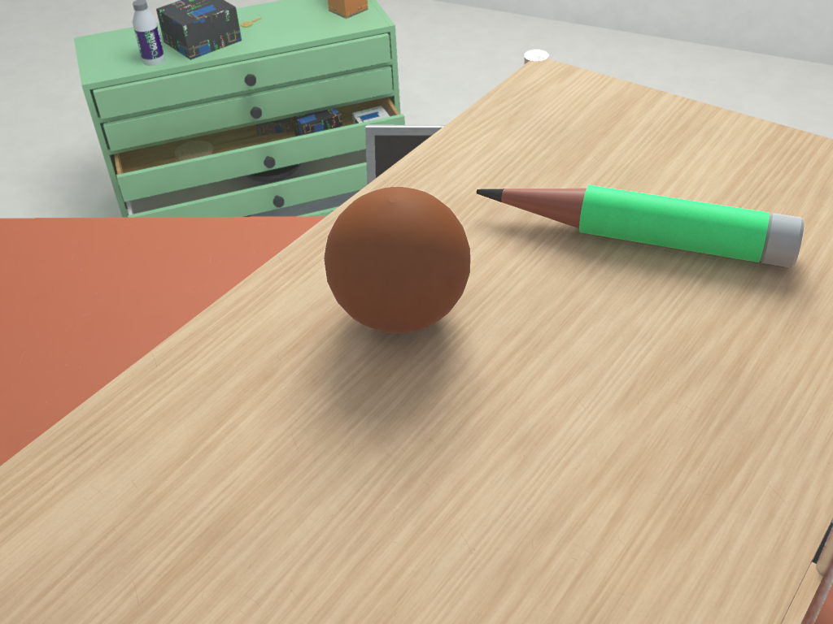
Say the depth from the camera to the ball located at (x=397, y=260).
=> roughly 0.255 meters
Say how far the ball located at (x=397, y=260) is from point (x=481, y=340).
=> roughly 0.042 meters
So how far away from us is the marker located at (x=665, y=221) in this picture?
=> roughly 0.299 meters
